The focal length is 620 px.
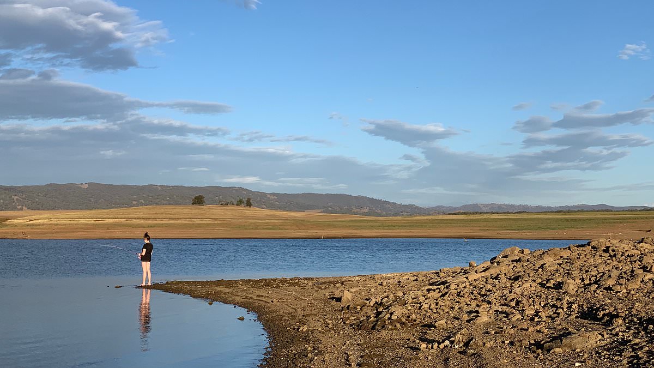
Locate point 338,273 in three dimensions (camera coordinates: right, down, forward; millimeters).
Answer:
(592, 4543, 31094)

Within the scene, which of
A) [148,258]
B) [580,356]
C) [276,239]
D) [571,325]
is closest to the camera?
[580,356]

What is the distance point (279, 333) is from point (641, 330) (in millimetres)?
8090

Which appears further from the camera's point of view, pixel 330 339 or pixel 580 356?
pixel 330 339

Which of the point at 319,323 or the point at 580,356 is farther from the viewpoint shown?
the point at 319,323

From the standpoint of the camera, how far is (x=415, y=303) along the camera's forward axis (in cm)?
1658

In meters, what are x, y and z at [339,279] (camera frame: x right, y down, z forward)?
(0.54, 4.03, 26.02)

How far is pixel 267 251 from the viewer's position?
49719 mm

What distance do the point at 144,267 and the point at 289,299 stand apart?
23.8 feet

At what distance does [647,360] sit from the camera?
32.9ft

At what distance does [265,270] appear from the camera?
32625 millimetres

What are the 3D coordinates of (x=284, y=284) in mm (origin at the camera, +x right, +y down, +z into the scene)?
(-1708, 4055, 24891)

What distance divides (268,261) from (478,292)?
76.9 ft

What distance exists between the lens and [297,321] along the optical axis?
16.7 metres

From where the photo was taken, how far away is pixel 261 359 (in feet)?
41.9

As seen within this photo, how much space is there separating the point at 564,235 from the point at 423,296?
59.8 m

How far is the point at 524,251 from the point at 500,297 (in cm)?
722

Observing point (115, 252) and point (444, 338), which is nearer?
point (444, 338)

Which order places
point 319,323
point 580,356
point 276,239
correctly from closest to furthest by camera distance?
point 580,356
point 319,323
point 276,239

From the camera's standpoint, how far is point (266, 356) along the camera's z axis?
1295 centimetres

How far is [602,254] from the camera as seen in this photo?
19.9 m

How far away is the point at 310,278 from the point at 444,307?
40.2ft

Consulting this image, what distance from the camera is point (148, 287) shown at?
79.8 ft
